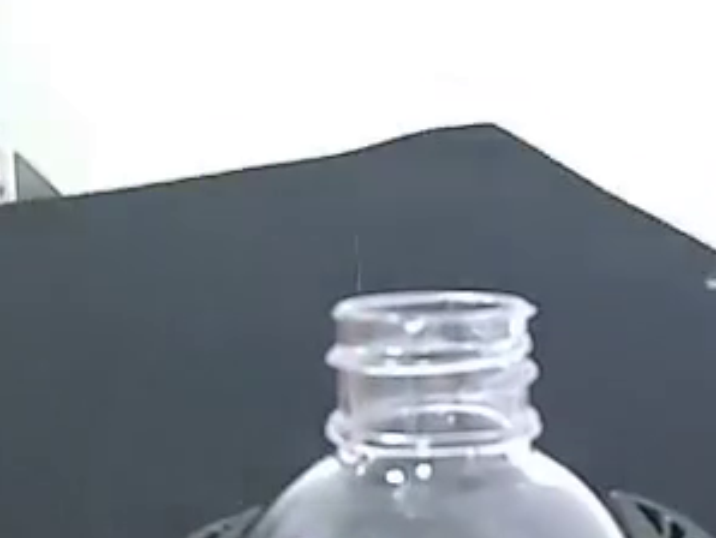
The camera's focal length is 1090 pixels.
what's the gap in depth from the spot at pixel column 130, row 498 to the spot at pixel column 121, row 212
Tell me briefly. Estimated 143 mm.
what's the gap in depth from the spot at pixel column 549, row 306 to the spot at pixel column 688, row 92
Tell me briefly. Estimated 86 mm.
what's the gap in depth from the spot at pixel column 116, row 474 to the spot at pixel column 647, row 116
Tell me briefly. Estimated 207 mm.
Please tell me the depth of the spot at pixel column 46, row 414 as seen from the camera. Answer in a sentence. I'd say 334 mm.
